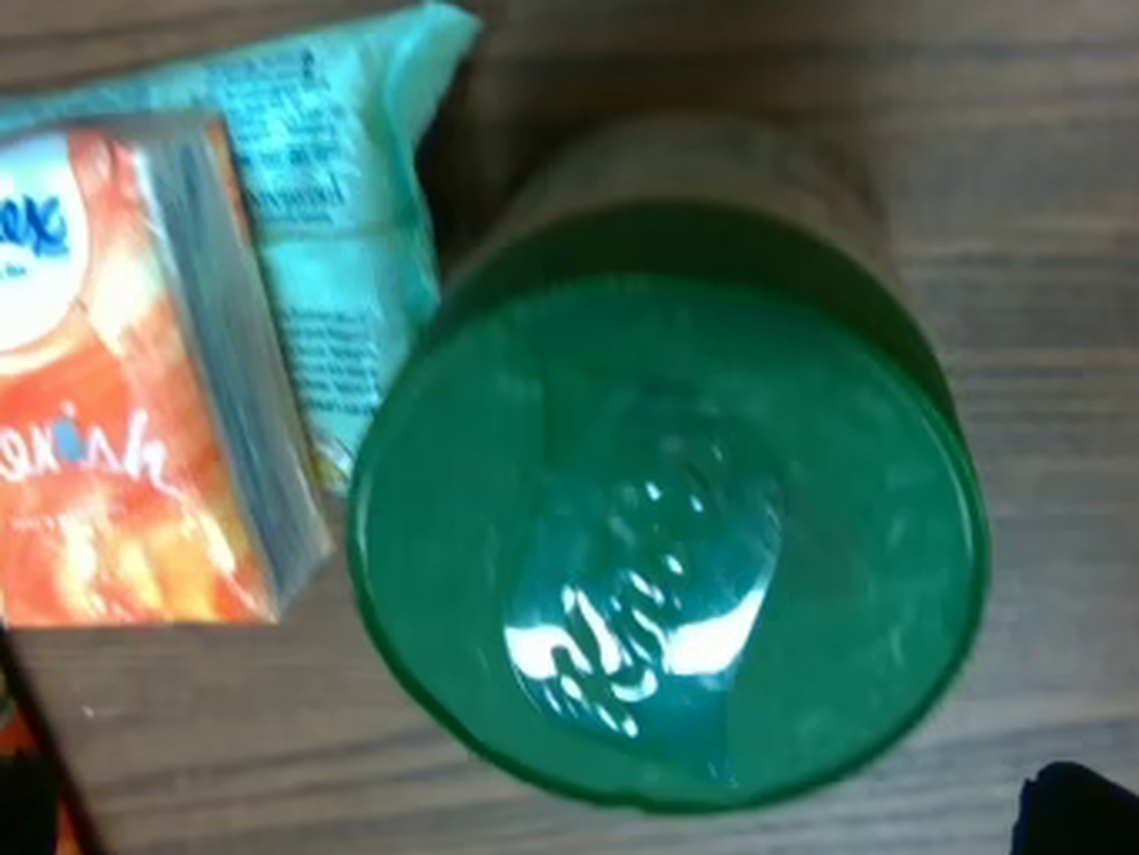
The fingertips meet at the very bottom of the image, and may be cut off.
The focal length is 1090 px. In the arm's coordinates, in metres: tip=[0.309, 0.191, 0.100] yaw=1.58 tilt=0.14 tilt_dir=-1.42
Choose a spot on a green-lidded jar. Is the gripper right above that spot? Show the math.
Green-lidded jar: pixel (656, 502)
Where the gripper would land: (567, 654)
Offset right in the image: about 0.008 m
Offset up in the image: about 0.019 m
Image right, in the arm's axes = (cos(yaw), sin(yaw)) = (cos(1.58), sin(1.58)) = (-0.009, 1.000)
Image up, in the arm's axes = (-sin(yaw), cos(yaw)) = (-1.000, -0.009)
Move = offset right * image right + offset up * image up = 0.008 * (-0.009, 1.000) + 0.019 * (-1.000, -0.009) = (-0.019, 0.008) m
Target = tip + move = (0.309, 0.191) + (-0.019, 0.008) = (0.290, 0.199) m
Length of the move = sqrt((-0.019)^2 + 0.008^2) = 0.021 m
Lined up (within 0.02 m)? 0.021 >= 0.02, so no
